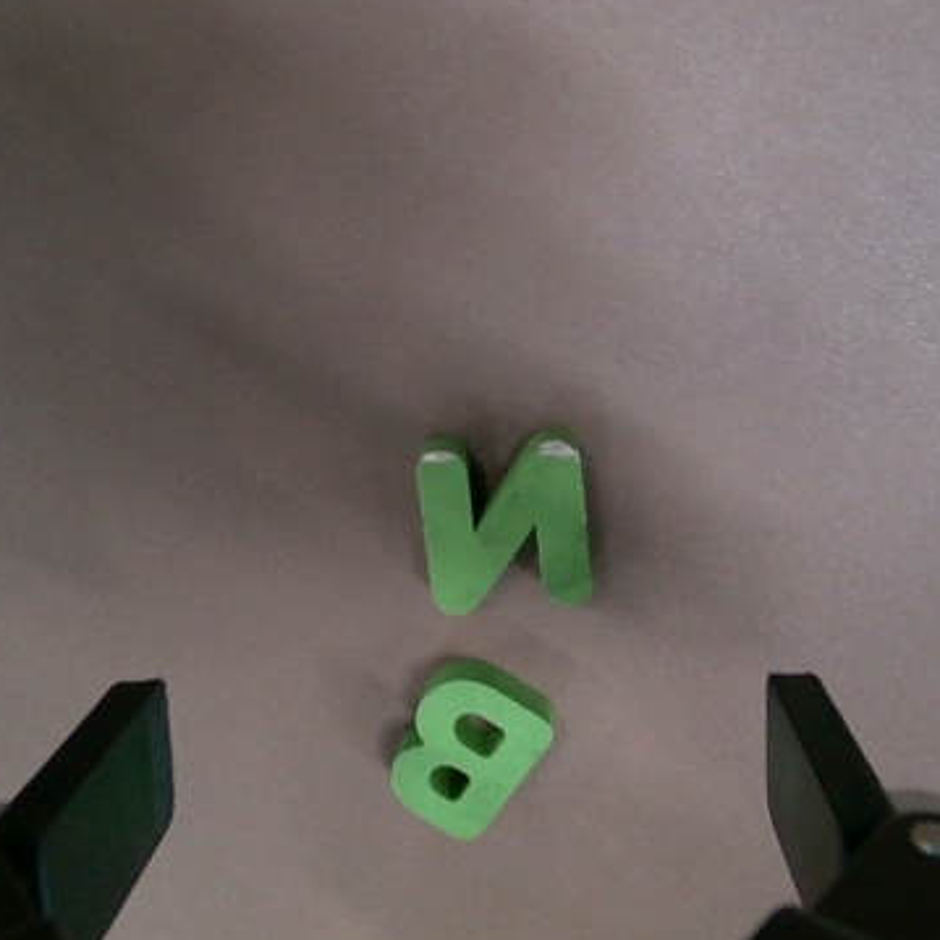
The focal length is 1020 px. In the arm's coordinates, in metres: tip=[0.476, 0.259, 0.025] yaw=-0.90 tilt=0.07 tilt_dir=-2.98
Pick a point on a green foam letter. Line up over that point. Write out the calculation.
Green foam letter: at (480, 739)
Spot straight below the gripper: (482, 606)
Offset right in the image: about -0.001 m
Offset up in the image: about -0.025 m
Image right, in the arm's axes = (cos(yaw), sin(yaw)) = (cos(-0.90), sin(-0.90)) = (0.622, -0.783)
Image up, in the arm's axes = (-sin(yaw), cos(yaw)) = (0.783, 0.622)
Move = offset right * image right + offset up * image up = -0.001 * (0.622, -0.783) + (-0.025) * (0.783, 0.622) = (-0.020, -0.015) m
New position = tip + move = (0.476, 0.259) + (-0.020, -0.015) = (0.456, 0.244) m
Length of the move = sqrt((-0.020)^2 + (-0.015)^2) = 0.025 m
Lined up to begin with (within 0.02 m)? 0.025 >= 0.02, so no
